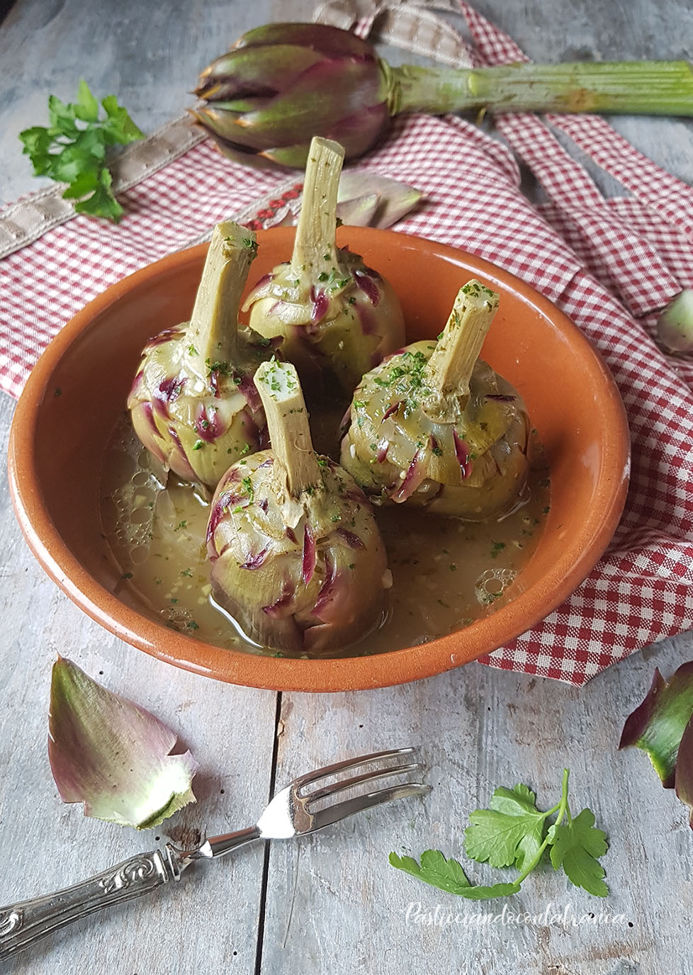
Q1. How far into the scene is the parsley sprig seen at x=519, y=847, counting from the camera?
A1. I'd say 51.9 centimeters.

